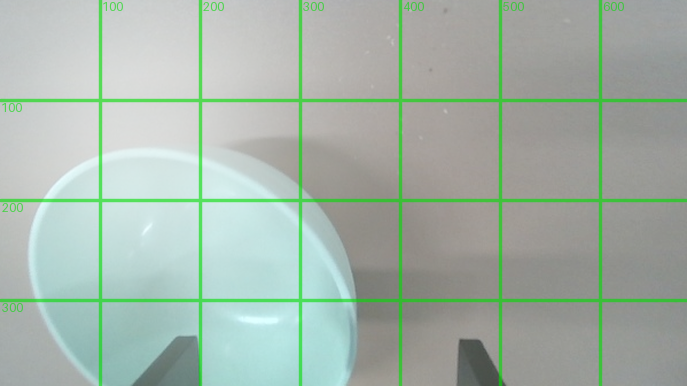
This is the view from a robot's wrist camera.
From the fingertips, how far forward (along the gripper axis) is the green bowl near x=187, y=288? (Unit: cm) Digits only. 6.3
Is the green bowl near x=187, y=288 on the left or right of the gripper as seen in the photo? left
